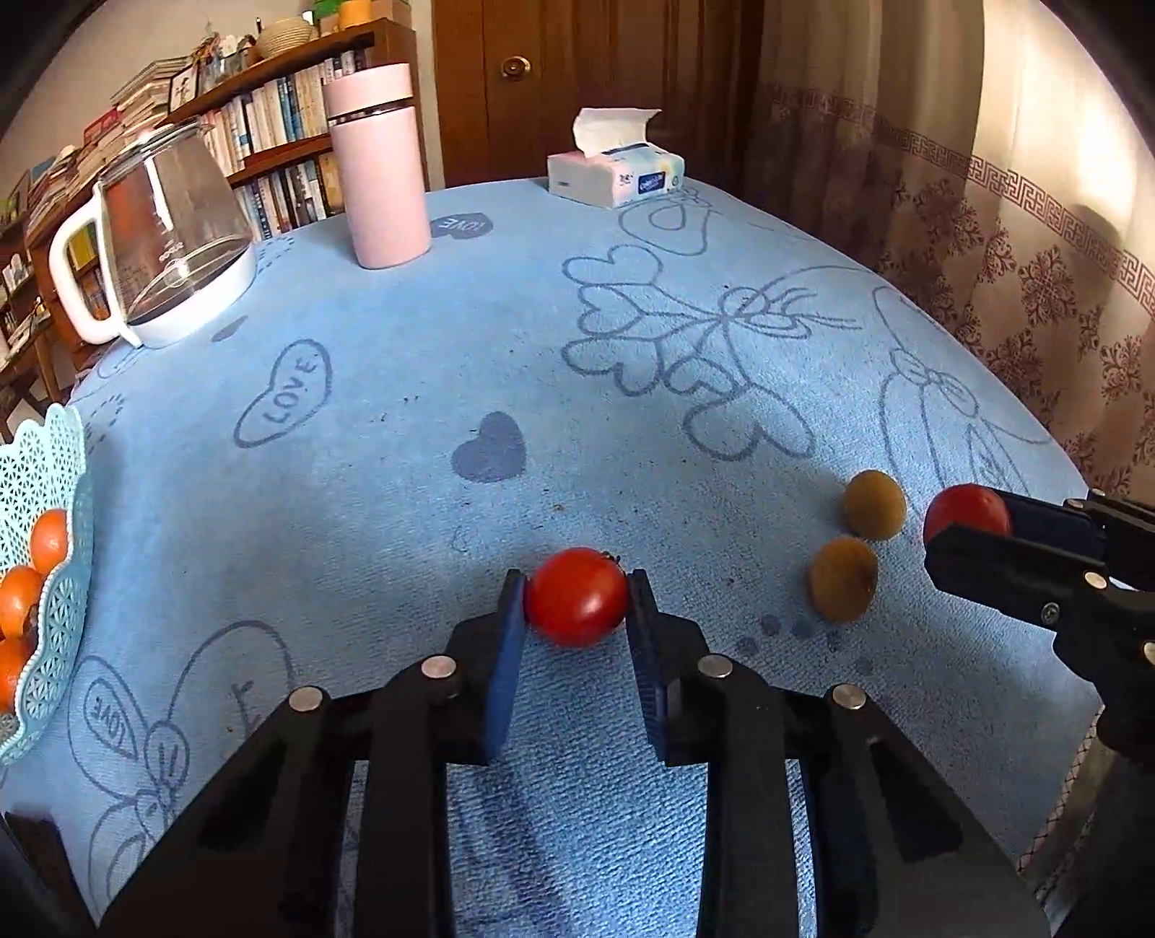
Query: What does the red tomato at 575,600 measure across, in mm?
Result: Maybe 25 mm.
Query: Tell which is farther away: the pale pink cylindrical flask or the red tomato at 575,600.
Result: The pale pink cylindrical flask, I'd say.
